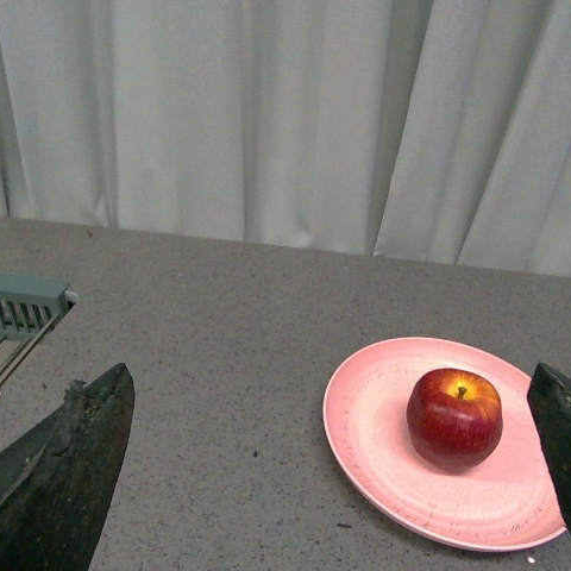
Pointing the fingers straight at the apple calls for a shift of 12.5 cm right and 19.6 cm down.
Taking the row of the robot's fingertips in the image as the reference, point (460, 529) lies below it.
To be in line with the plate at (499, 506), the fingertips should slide 16.4 cm right.
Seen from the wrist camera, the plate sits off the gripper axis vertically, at 27.2 cm down.
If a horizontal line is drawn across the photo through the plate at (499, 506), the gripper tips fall above it.
